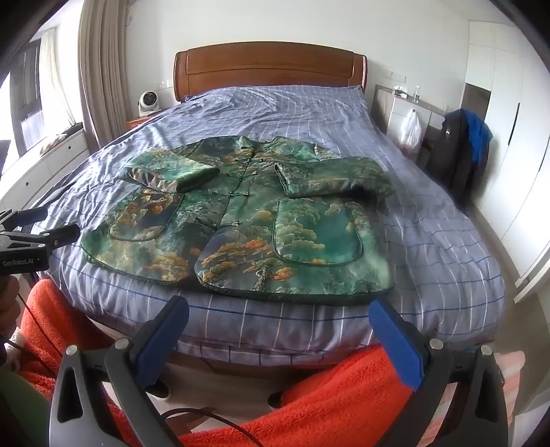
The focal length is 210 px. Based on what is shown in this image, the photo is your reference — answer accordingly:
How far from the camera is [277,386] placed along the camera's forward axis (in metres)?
0.585

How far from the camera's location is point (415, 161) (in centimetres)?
155.5

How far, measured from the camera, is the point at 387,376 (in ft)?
0.588

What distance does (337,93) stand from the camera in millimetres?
1472

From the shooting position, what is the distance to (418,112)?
1.306 m

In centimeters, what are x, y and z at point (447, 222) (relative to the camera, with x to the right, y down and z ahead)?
(43.4, -3.4, 41.2)

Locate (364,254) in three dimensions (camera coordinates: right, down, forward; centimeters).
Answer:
(12.1, 2.6, 27.8)

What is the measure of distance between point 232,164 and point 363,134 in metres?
0.724

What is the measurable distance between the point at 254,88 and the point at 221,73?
1.369ft

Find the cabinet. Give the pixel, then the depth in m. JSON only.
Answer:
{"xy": [407, 102], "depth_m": 1.278}

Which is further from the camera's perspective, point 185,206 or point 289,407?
point 185,206

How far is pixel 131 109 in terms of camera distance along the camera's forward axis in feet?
5.465

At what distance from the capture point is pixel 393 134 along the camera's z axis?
1.491 meters

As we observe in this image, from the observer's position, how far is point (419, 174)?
585 millimetres

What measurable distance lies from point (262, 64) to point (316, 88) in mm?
550

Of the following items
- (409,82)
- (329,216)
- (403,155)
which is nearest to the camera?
(329,216)

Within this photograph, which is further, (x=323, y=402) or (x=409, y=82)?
(x=409, y=82)

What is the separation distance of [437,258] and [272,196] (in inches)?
13.87

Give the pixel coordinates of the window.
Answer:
[31, 103]
